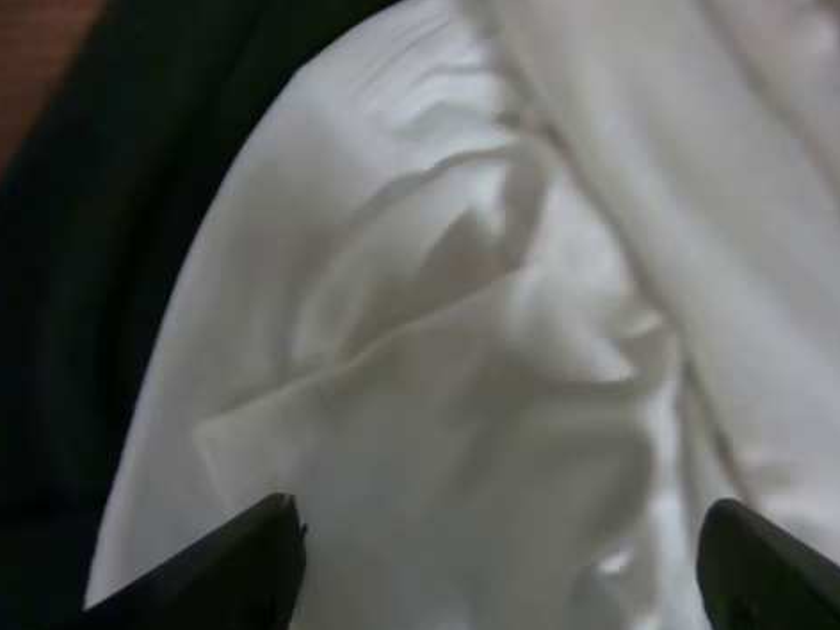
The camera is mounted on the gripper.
**Question:** how far till the fingertips are even with the dark garment near (52,298)
Answer in inches. Number only.
**Answer:** 0.7

**Question:** The gripper should point straight at the dark garment near (52,298). How far must it move in each in-plane direction in inches?
**Answer:** 3.1 left, 1.3 up

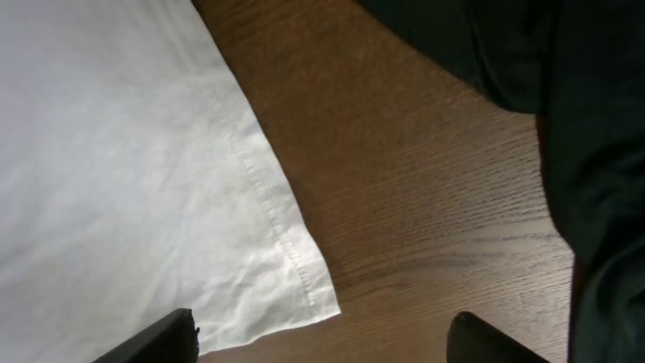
**Question:** how far till the fingertips are even with the dark garment near (571,60)
Answer in inches. Number only.
**Answer:** 4.4

**Question:** The gripper should point straight at the dark garment near (571,60). How far must it move in each in-plane direction in inches?
**Answer:** 4.7 right, 2.4 up

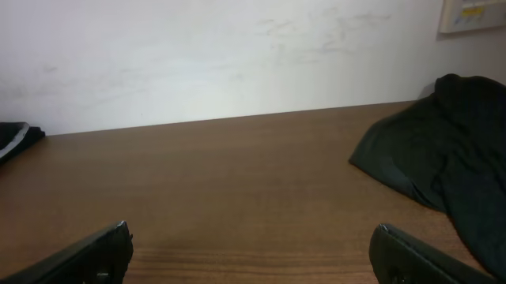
**Question:** how far till the fingertips are even with the dark garment near (431,150)
Answer in inches. Number only.
**Answer:** 11.3

